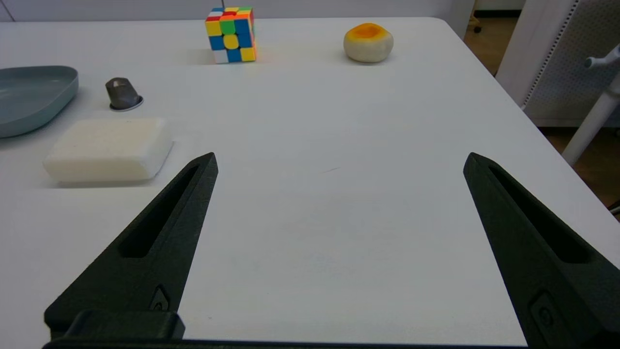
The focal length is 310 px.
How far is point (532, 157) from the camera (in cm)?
32.9
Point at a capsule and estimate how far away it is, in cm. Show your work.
Position in the image: (122, 93)
Endpoints: (120, 77), (128, 109)
Apparent size = √((128 - 120)² + (109 - 77)²) = 33 px
True size ≈ 4.0 cm
Depth = focal length × true size / apparent size = 310 × 4.0 / 33 = 37.6 cm
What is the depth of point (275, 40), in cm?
53.1
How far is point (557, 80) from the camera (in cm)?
120.9
